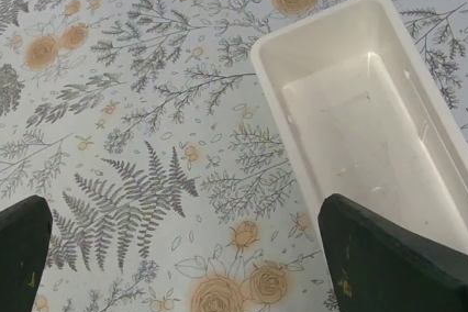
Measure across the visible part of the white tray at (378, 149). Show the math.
True span ≈ 9.7 cm
Edge pixels: (307, 209), (457, 128)
Apparent span = √((457 − 307)² + (209 − 128)²) = 170 px
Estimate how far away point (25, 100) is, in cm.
47.9
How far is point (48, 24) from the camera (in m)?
0.50
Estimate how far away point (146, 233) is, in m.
0.38
